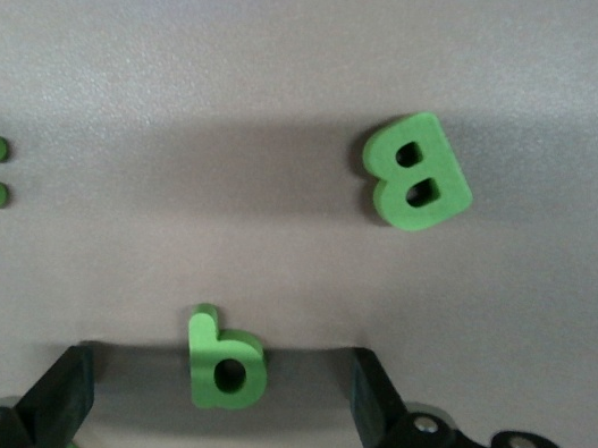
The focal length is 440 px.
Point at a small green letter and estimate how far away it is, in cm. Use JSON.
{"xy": [219, 352], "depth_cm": 13.7}
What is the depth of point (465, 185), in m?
0.12
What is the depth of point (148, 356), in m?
0.15
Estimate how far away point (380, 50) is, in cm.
12.8
